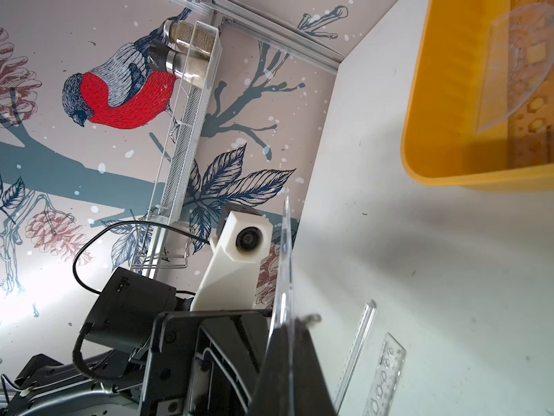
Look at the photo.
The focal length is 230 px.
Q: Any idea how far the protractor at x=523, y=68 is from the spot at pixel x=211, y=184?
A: 60.7 centimetres
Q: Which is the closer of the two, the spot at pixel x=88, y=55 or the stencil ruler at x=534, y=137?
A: The stencil ruler at x=534, y=137
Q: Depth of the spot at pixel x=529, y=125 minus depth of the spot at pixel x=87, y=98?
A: -41.2 centimetres
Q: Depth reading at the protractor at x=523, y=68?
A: 18.4 centimetres
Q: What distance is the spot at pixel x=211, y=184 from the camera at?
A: 65.2 centimetres
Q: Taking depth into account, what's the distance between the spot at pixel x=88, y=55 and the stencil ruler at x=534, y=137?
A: 81.6 centimetres
